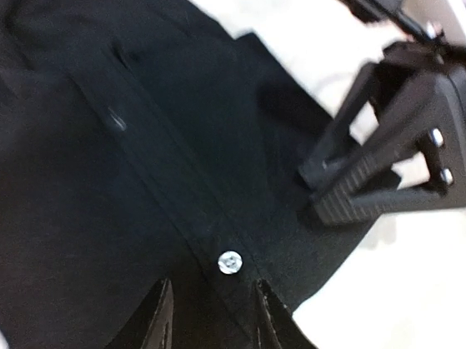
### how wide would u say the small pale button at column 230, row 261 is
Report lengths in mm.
13 mm

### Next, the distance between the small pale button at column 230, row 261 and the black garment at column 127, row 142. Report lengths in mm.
89 mm

